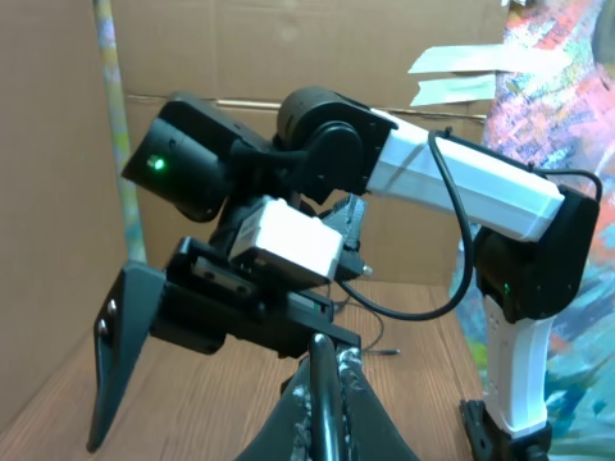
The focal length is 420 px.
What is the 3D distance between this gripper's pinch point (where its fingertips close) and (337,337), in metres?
0.151

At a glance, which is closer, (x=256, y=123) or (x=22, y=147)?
(x=22, y=147)

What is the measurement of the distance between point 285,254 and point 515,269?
0.278 m

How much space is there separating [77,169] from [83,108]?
0.396ft

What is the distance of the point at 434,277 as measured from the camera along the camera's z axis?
108.3 centimetres

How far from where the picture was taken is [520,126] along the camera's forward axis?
891mm

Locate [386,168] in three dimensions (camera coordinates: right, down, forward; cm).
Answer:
(5.8, -4.6, 30.3)

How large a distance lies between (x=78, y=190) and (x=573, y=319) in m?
1.248

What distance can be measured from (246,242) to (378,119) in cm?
14.3

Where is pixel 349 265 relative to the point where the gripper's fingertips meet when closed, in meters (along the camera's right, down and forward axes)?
(0.015, -0.017, 0.108)

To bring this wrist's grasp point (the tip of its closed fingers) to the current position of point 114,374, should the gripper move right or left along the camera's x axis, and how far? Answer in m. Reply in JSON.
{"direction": "left", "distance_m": 0.092}

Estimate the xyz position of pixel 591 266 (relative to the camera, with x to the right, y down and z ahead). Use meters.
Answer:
(0.730, 0.094, 1.018)

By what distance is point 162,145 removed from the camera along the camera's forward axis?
0.269 meters

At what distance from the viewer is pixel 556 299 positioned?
0.376m

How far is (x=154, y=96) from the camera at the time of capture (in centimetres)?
95.4

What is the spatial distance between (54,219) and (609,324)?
4.441 ft

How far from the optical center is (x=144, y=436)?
678 millimetres

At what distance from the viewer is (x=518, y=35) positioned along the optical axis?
0.816m

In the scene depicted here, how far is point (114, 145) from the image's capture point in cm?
95.9

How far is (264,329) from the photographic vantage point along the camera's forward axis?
0.826 ft

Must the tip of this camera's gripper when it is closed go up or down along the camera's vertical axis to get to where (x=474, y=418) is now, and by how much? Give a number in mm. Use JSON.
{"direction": "down", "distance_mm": 281}

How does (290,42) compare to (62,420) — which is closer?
(62,420)

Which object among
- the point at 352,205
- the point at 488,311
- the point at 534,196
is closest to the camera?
the point at 352,205

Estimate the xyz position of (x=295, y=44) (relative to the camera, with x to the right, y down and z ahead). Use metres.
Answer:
(-0.024, -0.388, 0.869)

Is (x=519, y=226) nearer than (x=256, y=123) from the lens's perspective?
Yes

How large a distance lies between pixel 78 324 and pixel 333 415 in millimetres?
939

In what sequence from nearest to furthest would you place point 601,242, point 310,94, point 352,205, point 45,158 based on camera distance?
1. point 352,205
2. point 310,94
3. point 45,158
4. point 601,242
